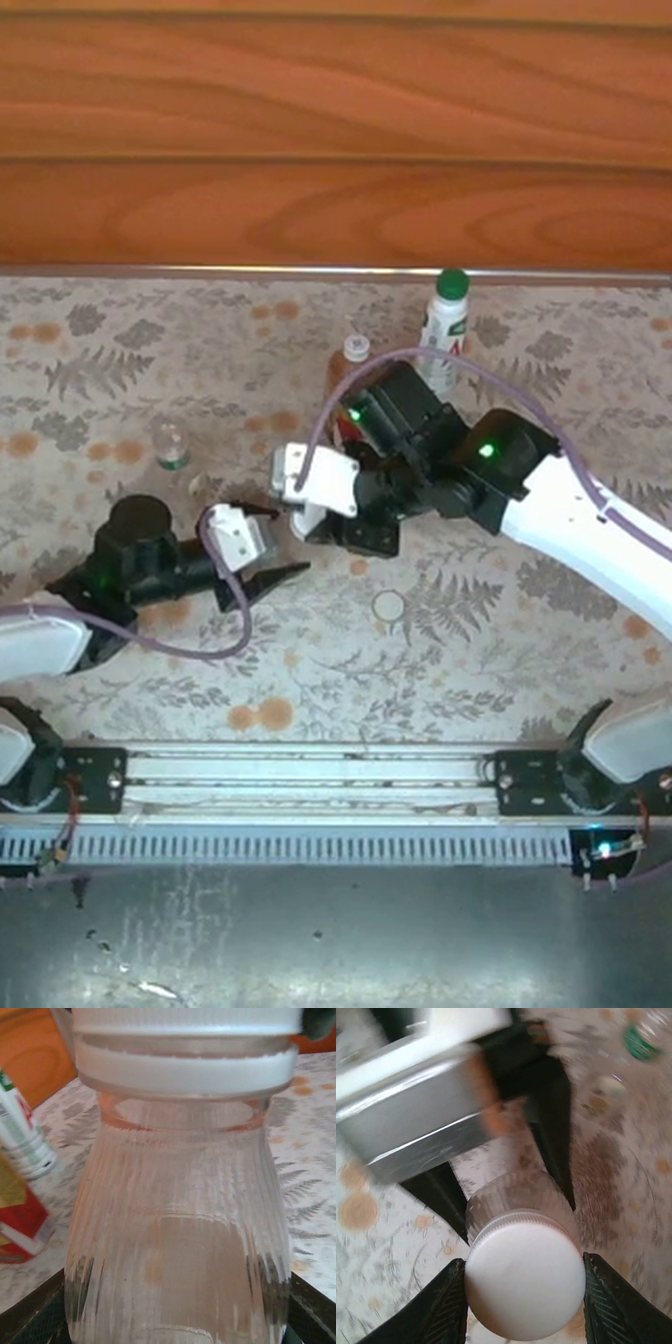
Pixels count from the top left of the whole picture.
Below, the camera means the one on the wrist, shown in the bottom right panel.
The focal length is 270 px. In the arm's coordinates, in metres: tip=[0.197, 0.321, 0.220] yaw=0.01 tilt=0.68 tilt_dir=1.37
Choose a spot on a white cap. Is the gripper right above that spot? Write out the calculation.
White cap: pixel (524, 1281)
Going straight down, the gripper lands at: (524, 1270)
Error right in the image ≈ -0.002 m
Error up in the image ≈ -0.003 m
Image right, in the arm's axes = (cos(yaw), sin(yaw)) = (cos(0.01), sin(0.01)) = (1.000, 0.010)
Image up, in the arm's axes = (-sin(yaw), cos(yaw)) = (-0.010, 1.000)
Move = error right × image right + error up × image up = -0.002 × (1.000, 0.010) + (-0.003) × (-0.010, 1.000) = (-0.002, -0.003) m
New position = tip + move = (0.197, 0.321) + (-0.002, -0.003) = (0.195, 0.318) m
Length of the move = √((-0.002)² + (-0.003)²) = 0.004 m
Lined up (within 0.02 m)? 0.004 < 0.02, so yes
